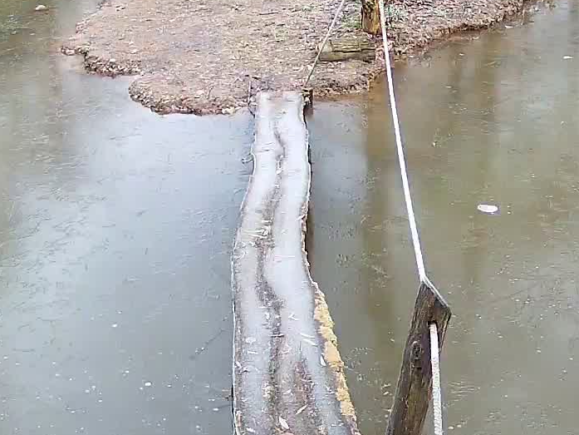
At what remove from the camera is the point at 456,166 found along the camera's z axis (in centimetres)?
683

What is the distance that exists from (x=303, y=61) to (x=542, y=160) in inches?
93.9

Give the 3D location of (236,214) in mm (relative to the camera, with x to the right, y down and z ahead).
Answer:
(-311, -22, 6337)

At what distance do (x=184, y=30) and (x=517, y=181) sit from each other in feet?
12.8

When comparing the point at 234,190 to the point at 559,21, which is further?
the point at 559,21

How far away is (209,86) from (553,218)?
3.11 m

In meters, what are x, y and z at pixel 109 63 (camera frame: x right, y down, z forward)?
(-1.47, -1.28, 8.74)

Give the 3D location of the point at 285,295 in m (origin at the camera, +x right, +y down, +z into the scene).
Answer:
(-0.01, 0.38, 5.00)

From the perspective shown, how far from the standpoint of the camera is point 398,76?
332 inches

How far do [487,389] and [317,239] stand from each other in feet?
5.37

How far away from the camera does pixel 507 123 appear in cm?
746

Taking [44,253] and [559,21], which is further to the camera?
[559,21]

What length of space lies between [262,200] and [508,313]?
1.55m

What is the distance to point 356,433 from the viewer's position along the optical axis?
413cm

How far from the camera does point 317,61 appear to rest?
818cm

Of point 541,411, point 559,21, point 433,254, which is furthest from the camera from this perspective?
point 559,21

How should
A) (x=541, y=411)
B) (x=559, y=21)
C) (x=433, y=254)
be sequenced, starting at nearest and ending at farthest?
(x=541, y=411)
(x=433, y=254)
(x=559, y=21)

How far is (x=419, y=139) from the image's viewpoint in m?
7.25

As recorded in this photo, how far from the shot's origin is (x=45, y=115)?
7.89 metres

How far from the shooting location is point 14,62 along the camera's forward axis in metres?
9.05

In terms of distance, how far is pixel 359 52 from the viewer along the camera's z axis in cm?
858

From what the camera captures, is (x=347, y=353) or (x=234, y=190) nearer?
(x=347, y=353)

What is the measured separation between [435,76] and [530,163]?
179 cm
